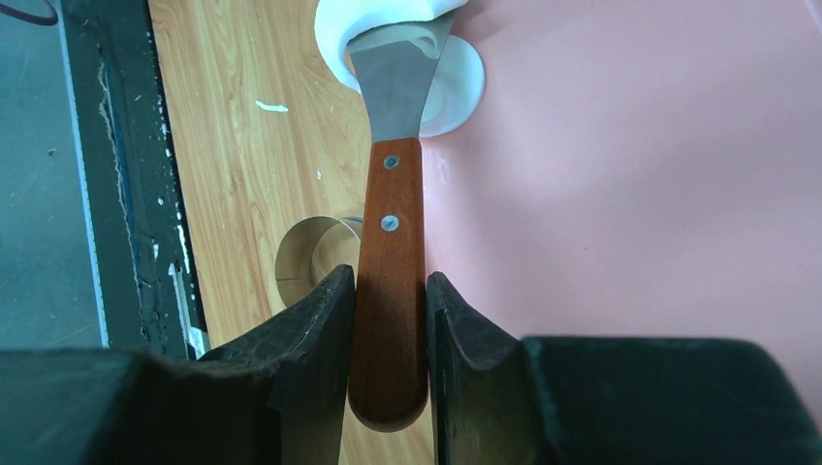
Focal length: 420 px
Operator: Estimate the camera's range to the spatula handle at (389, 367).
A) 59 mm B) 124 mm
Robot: B
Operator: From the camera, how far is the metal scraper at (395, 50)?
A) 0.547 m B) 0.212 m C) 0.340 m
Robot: B
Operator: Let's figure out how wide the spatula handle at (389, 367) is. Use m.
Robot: 0.022 m
